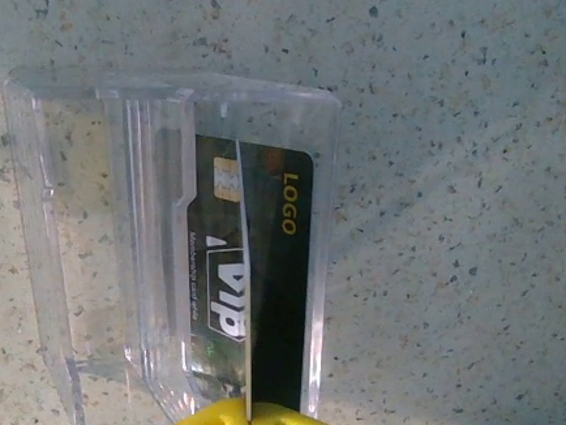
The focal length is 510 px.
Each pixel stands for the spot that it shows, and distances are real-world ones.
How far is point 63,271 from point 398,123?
0.421ft

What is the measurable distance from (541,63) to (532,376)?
0.141m

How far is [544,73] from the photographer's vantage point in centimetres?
19.3

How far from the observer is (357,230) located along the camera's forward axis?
0.195 m

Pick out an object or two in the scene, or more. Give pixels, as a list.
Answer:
- clear plastic box (86, 245)
- thin credit card (245, 310)

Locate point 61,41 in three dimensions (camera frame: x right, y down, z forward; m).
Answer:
(-0.066, -0.051, 0.150)

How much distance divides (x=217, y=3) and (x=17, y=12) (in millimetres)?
59

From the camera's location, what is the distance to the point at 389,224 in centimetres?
19.7

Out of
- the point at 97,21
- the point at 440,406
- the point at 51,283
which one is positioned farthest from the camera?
the point at 440,406

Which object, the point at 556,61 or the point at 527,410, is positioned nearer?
the point at 556,61

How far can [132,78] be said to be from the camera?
0.158 m

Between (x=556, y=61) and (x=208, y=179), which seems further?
(x=556, y=61)

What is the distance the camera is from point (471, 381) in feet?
0.766

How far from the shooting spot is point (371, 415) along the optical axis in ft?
0.741

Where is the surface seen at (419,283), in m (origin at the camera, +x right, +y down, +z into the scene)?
(0.055, 0.029, 0.209)

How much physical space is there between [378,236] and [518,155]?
6.1 cm

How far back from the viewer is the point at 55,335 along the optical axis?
17.8 cm

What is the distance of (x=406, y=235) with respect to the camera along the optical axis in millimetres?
200
